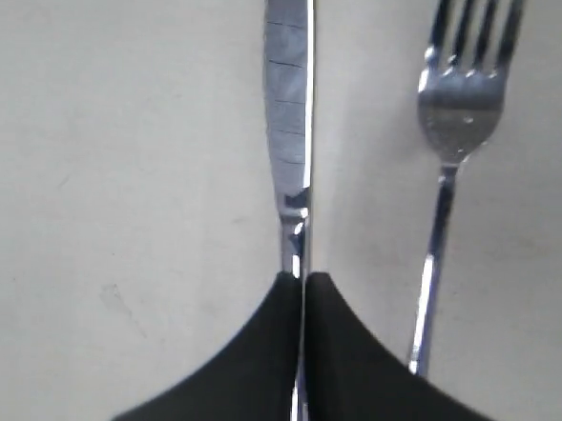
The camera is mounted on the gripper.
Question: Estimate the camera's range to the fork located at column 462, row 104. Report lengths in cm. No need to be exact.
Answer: 15 cm

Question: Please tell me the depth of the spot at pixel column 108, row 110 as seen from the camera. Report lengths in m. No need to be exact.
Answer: 0.18 m

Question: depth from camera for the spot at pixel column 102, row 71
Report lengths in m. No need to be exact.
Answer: 0.18 m

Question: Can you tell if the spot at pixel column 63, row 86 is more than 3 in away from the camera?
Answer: yep

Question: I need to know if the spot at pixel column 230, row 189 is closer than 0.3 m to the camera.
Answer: yep

